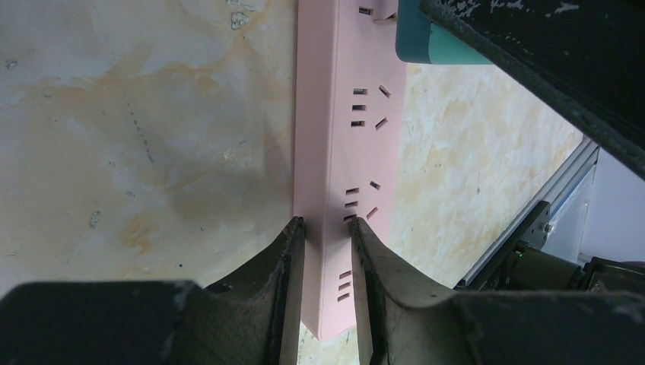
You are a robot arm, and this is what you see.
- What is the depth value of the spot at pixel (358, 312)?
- 4.5 inches, roughly.
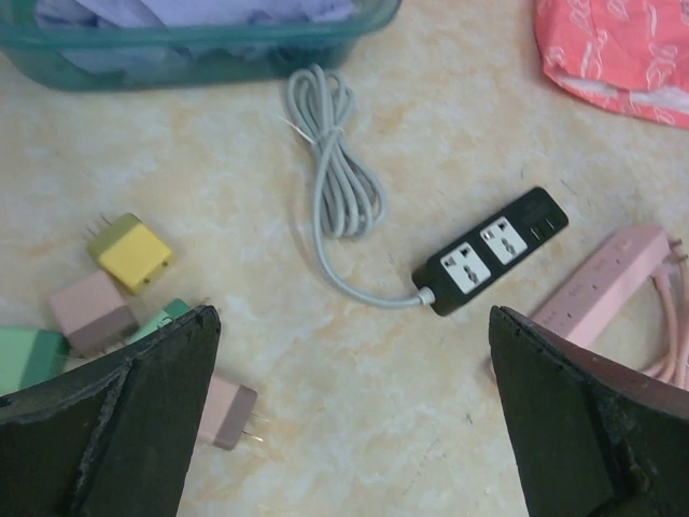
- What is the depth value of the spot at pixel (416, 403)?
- 14.3 inches, roughly.
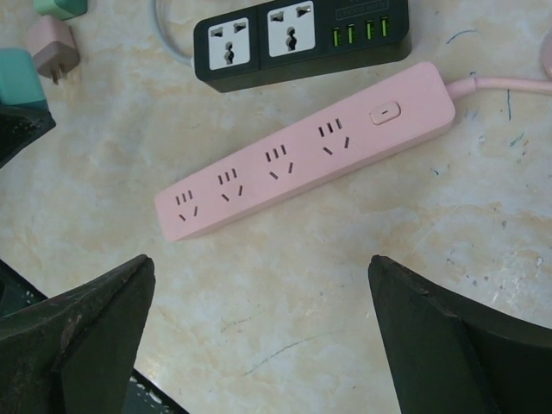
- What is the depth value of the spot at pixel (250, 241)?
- 12.0 inches, roughly.
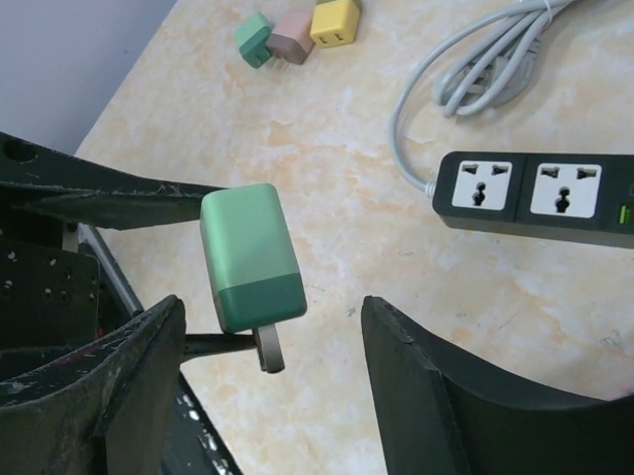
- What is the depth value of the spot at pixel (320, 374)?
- 14.2 inches, roughly.
